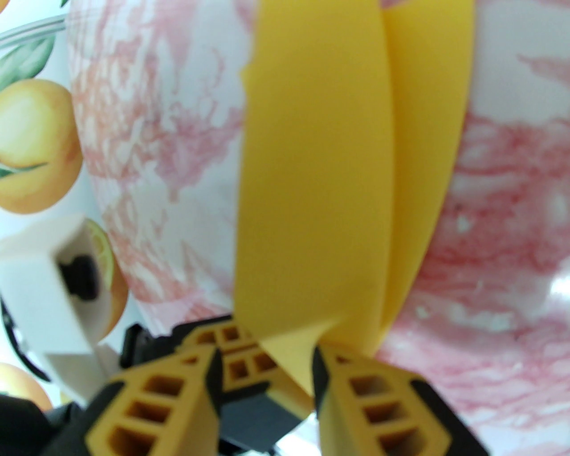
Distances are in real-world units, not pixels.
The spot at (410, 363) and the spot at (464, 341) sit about 0.03 m from each other.
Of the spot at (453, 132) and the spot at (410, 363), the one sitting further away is the spot at (410, 363).
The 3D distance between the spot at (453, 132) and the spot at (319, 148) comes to 0.04 m.
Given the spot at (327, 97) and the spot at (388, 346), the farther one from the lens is the spot at (388, 346).
